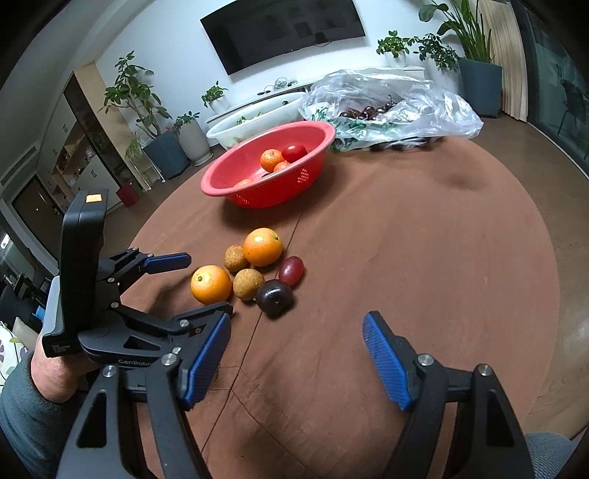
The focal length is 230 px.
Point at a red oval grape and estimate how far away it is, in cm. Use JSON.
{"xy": [291, 272], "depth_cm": 18.5}
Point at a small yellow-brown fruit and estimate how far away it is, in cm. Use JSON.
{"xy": [248, 282], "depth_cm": 18.2}
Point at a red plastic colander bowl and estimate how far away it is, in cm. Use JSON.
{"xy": [240, 163], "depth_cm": 34.3}
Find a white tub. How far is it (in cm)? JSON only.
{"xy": [230, 133], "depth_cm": 35.8}
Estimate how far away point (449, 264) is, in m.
0.153
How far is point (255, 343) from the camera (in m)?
0.167
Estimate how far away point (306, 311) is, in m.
0.172
